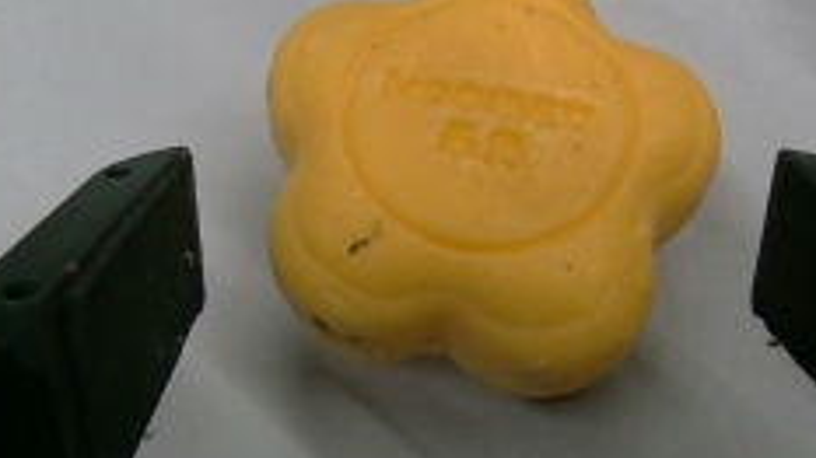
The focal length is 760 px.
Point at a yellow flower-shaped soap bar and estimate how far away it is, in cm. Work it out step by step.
Location: (499, 138)
Edge pixels: (271, 73), (653, 248)
Span in the image = √((653 - 271)² + (248 - 73)²) = 420 px
Real span ≈ 5.7 cm
Depth = focal length · real span / span in the image = 760 · 5.7 / 420 = 10.3 cm
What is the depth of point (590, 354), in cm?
9.1
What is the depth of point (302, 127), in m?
0.104
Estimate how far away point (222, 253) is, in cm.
12.8
